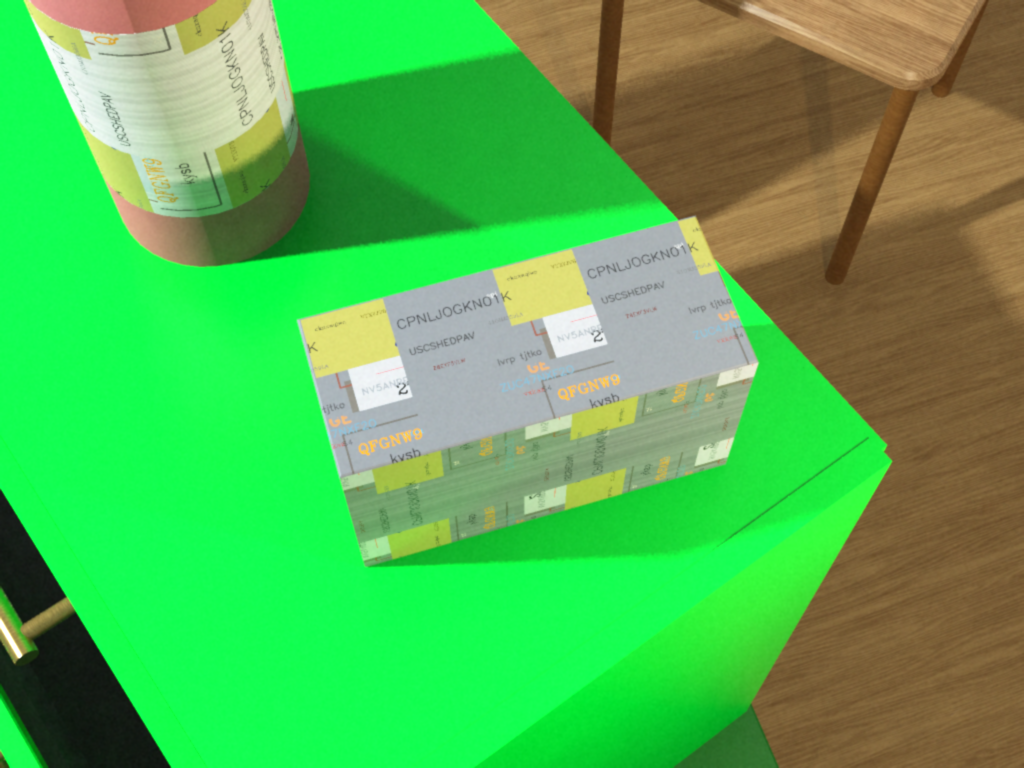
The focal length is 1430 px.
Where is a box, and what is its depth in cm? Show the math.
Pixel: (530, 387)
Endpoints: (330, 443), (744, 330)
Apparent size = √((744 − 330)² + (443 − 330)²) = 429 px
True size ≈ 15.3 cm
Distance from the camera = focal length × true size ÷ apparent size = 1430 × 15.3 ÷ 429 = 51.0 cm
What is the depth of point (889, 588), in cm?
181.2
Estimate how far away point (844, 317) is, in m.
1.989
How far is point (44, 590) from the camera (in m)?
0.781
